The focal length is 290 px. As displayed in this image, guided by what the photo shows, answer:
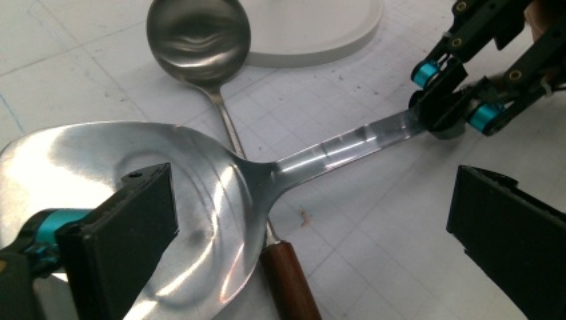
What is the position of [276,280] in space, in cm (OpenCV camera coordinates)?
(-0.3, 5.4, 13.0)

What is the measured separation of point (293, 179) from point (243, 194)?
0.03 m

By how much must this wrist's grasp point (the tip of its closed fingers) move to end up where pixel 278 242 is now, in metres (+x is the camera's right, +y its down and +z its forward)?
(-0.012, 0.035, 0.038)

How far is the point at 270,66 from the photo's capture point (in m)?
0.23

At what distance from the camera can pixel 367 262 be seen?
152 millimetres

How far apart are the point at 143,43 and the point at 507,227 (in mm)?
269

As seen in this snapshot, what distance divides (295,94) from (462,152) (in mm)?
124

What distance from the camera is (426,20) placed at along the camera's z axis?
28.8 cm

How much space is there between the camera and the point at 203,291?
12.5 cm

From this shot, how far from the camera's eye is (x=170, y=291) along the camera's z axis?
122 millimetres

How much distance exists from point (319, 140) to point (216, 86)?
8.7 cm

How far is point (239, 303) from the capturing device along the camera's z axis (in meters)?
0.14

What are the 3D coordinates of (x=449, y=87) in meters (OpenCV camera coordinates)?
(0.103, -0.045, 0.179)

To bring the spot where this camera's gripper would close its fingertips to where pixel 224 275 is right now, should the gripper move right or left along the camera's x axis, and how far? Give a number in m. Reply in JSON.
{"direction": "left", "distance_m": 0.036}

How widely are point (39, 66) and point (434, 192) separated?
0.30 metres

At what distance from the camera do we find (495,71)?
25.0cm

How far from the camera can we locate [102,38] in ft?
0.80

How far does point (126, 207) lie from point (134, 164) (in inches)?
4.29

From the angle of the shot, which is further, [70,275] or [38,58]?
[38,58]

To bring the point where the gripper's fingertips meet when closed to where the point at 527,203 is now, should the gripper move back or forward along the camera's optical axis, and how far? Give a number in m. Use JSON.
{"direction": "back", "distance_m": 0.045}

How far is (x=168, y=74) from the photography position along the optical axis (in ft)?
0.67

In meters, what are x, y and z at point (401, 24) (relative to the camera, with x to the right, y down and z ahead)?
(0.115, -0.132, 0.282)

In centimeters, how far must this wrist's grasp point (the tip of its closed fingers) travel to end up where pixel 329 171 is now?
7.0

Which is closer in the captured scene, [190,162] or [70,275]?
[70,275]

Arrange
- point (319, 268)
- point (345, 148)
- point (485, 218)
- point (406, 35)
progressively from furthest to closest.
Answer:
point (406, 35) → point (345, 148) → point (319, 268) → point (485, 218)

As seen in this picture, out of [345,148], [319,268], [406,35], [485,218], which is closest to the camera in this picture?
[485,218]
